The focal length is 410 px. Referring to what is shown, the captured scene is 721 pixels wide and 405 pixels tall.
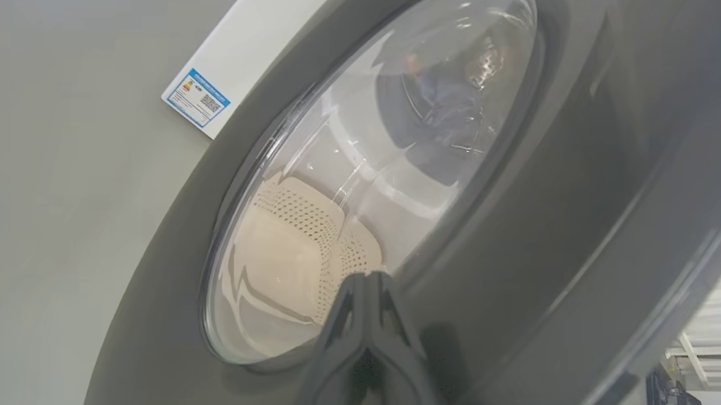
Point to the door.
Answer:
(552, 253)

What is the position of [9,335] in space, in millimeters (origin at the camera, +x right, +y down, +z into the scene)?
(-395, 150, 452)

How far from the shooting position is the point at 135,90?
2.049 feet

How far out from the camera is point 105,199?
0.559 meters

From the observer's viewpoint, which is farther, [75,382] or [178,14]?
[178,14]

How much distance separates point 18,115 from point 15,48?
0.306 ft

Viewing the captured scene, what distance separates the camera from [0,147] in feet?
1.624

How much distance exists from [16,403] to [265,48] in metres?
0.491

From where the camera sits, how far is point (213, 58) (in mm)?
538

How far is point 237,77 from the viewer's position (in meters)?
0.554

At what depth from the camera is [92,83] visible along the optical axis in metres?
0.585

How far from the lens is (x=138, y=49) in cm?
63.9

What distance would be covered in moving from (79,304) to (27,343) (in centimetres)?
6.5

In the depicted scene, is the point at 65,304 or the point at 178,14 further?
the point at 178,14

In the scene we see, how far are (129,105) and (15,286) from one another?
287 millimetres

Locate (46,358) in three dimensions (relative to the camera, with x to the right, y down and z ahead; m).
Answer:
(-0.364, 0.181, 0.466)

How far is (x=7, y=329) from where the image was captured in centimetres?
45.2
